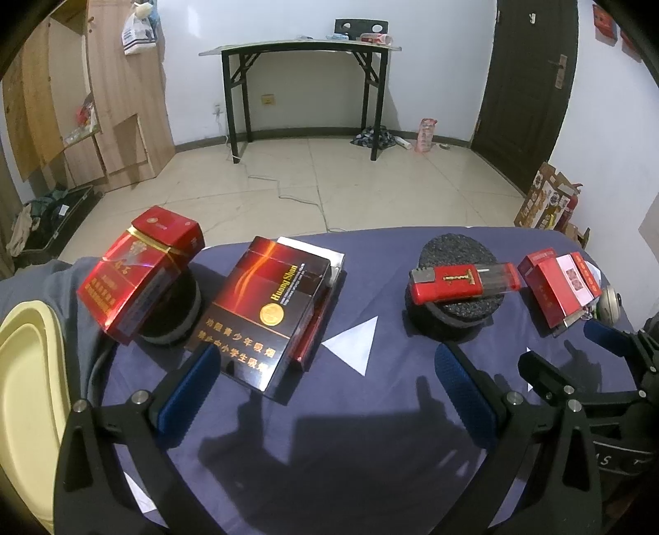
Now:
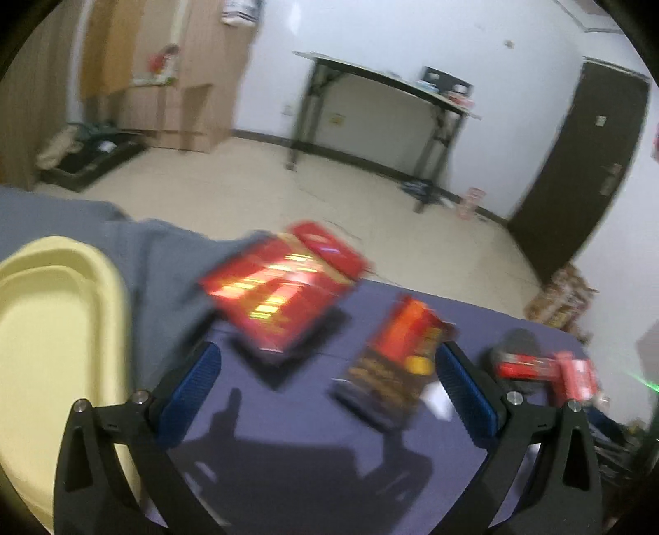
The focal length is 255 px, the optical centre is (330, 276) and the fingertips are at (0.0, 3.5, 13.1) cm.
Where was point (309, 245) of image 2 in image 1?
[141, 229]
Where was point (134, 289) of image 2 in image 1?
[67, 321]
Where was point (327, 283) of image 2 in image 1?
[148, 257]
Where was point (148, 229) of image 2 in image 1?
[75, 268]
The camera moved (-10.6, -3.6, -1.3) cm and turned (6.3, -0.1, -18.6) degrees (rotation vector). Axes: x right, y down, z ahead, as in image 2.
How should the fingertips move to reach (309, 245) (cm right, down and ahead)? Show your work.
Match in image 1: (141, 229)
Lens distortion: too large to triangulate
Depth ≈ 17.2 cm
Right of the camera = (x − centre x) × depth / focal length = (309 − 330) × 17.2 / 255 = -1.4 cm
Down from the camera = (y − centre y) × depth / focal length = (245 − 276) × 17.2 / 255 = -2.1 cm
From the fingertips = (right, down, depth) − fingertips = (-1.4, -2.1, 17.2) − (0.0, 3.5, 13.1) = (-1.4, -5.6, 4.1) cm
Between the fingers? no
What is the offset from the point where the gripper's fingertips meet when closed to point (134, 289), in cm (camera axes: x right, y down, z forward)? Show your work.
Match in image 1: (67, 321)
Lens distortion: too large to triangulate
Depth ≈ 15.3 cm
Right of the camera ≈ -15.2 cm
Down from the camera ≈ 1.0 cm
From the fingertips = (right, down, depth) − fingertips = (-15.2, 1.0, 15.3) − (0.0, 3.5, 13.1) = (-15.2, -2.5, 2.2) cm
Between the fingers? no
